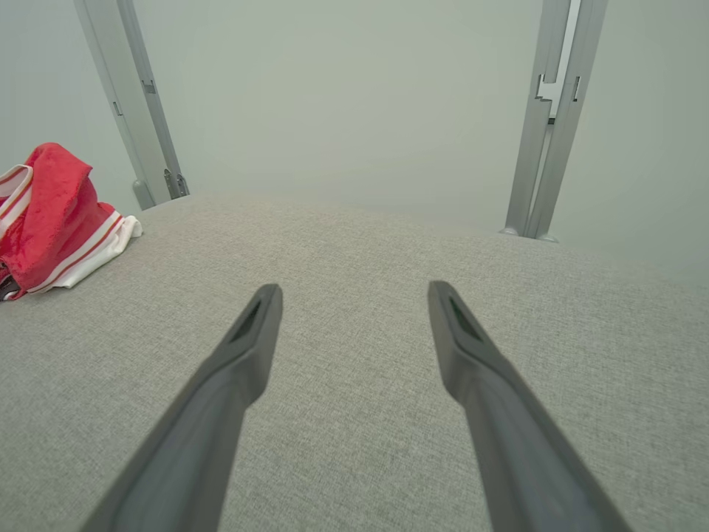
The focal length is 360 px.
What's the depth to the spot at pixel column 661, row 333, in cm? 26.2
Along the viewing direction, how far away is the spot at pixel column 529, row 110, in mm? 593
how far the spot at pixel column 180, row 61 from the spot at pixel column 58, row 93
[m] 0.306
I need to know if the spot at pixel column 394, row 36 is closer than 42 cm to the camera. Nope
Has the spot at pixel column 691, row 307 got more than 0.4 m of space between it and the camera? Nope
